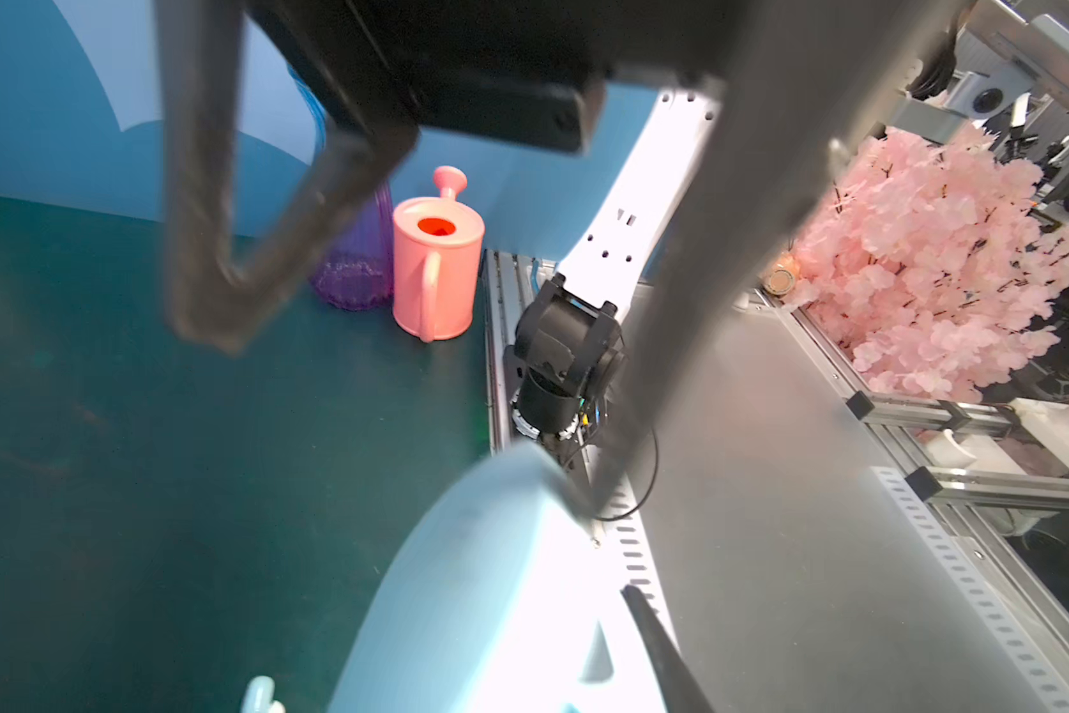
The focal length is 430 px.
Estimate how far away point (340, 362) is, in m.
0.451
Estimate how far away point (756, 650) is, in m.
0.080
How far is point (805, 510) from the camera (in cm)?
46.3
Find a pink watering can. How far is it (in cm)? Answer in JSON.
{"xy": [437, 227], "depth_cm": 46.1}
